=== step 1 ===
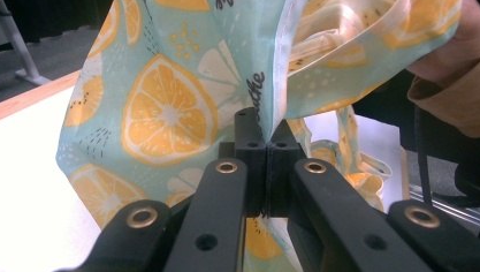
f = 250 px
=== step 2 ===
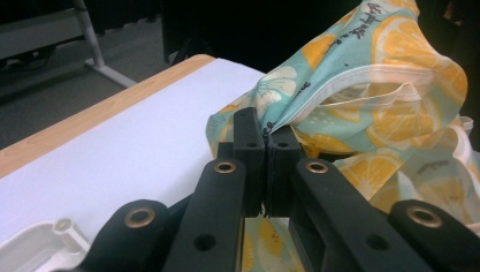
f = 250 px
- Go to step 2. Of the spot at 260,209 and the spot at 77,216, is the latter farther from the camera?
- yes
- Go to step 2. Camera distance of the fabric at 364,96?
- 10.6 cm
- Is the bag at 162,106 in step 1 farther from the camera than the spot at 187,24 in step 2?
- no
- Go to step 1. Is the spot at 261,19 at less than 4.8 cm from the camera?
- no
